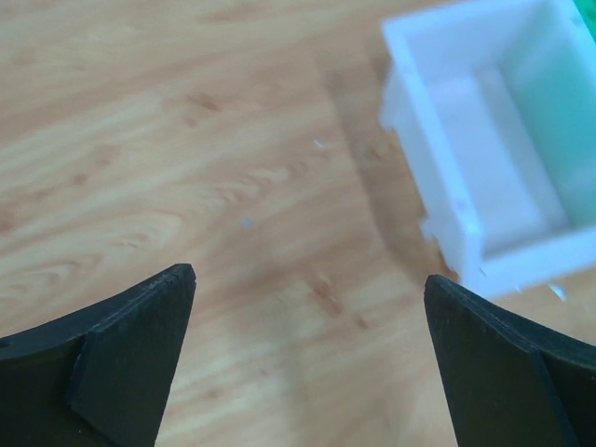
**To move the white bin near (x=507, y=114) farther from the middle of the picture, which way would it have to go, right or left?**
right

**Suppose the photo fades out column by column, beginning on the left. Is the white bin near (x=507, y=114) gone before the middle of the picture?**
no

